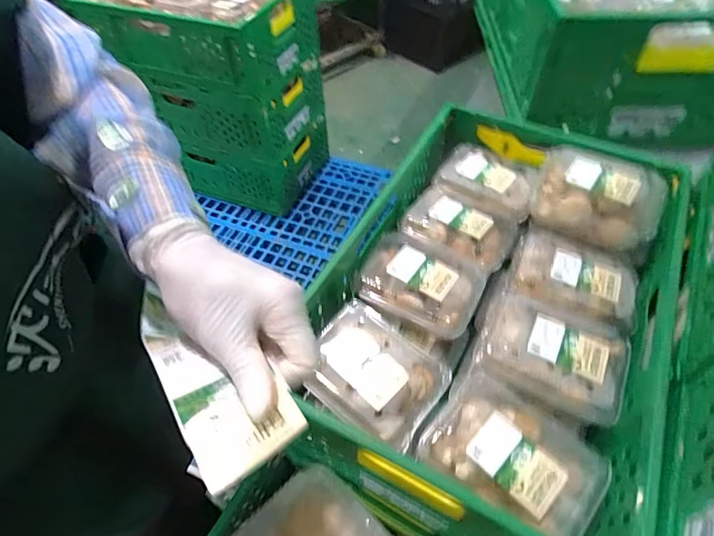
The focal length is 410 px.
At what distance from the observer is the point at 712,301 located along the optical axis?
0.436m

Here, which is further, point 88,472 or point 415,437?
point 415,437

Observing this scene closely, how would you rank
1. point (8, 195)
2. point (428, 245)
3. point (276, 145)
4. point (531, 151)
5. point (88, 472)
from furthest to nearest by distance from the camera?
point (276, 145), point (531, 151), point (428, 245), point (88, 472), point (8, 195)

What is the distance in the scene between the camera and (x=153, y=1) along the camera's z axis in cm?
110.7

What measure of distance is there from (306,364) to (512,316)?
0.393m

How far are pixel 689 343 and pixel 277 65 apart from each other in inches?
45.36

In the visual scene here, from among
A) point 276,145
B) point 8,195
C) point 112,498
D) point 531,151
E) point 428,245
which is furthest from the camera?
point 276,145

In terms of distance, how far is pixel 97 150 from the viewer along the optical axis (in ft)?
0.893

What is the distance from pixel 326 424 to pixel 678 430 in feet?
1.110

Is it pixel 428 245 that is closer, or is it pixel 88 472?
pixel 88 472

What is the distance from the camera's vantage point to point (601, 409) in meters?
0.477

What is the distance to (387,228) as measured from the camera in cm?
66.4

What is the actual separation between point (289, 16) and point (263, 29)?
0.477ft

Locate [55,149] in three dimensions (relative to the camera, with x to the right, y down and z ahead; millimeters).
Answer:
(-202, -80, 277)

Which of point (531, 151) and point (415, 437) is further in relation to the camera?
point (531, 151)

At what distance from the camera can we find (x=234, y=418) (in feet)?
0.727

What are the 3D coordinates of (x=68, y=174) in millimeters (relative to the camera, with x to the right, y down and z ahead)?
(-195, -63, 280)

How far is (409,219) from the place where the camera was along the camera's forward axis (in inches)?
26.11

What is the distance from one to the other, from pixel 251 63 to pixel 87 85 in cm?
89.3

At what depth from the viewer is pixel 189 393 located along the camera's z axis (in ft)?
0.739

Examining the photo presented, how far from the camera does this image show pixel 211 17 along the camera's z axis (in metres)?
1.039

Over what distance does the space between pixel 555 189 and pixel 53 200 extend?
621 millimetres

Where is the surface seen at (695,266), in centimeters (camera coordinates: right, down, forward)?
(42.2, -0.1, 51.4)
